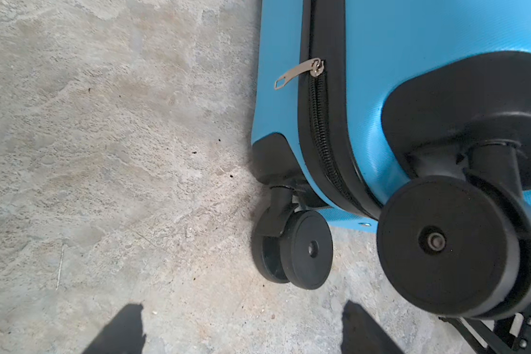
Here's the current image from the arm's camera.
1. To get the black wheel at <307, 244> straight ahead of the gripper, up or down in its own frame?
down
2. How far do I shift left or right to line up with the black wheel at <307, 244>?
right 2.1 inches
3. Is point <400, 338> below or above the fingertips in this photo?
below
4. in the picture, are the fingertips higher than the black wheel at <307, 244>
no
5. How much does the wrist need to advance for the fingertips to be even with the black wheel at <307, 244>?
5.2 inches
